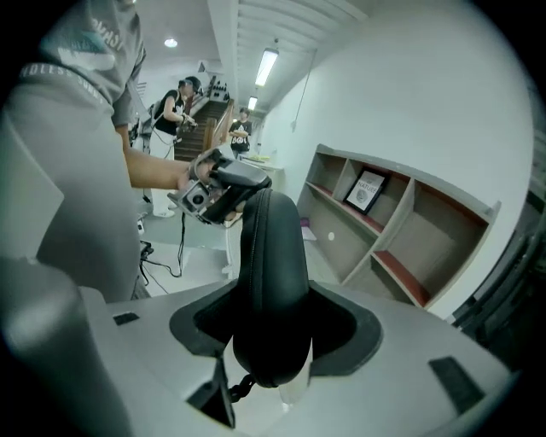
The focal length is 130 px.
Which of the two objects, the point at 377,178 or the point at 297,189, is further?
the point at 297,189

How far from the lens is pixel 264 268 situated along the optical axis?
0.291 feet

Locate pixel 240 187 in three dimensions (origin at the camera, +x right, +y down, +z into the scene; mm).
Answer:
(-45, -42, 170)

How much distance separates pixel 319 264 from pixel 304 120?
1.454 m

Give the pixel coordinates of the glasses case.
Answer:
(271, 256)

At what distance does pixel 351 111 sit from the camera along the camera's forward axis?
62.5 centimetres

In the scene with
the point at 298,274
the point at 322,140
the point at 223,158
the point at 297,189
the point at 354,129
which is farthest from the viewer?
the point at 297,189

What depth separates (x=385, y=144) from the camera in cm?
44.2

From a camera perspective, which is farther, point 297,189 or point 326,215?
point 297,189

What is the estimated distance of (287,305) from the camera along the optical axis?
78mm

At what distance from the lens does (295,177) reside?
1309mm

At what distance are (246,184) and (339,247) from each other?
0.689 m

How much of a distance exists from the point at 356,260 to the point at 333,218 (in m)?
0.283

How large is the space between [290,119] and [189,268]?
2.229m

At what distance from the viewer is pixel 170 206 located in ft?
4.416

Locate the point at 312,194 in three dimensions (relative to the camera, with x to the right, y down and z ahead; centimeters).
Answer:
(29.0, -17.9, 92.1)

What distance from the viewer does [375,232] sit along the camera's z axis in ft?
1.232

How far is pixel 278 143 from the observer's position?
197.2 cm
